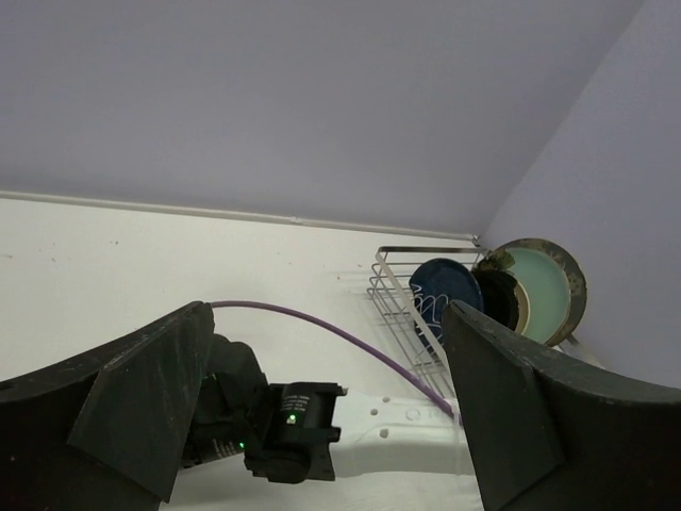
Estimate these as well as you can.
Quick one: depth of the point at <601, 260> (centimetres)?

Close to 87.9 centimetres.

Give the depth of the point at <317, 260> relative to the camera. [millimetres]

Estimated at 810 millimetres.

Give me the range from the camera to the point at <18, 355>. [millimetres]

467 millimetres or so.

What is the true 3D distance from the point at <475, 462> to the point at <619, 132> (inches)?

Close to 38.3 inches.

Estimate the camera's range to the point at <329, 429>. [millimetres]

Roughly 349 millimetres from the viewpoint.

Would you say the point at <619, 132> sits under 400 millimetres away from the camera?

nope

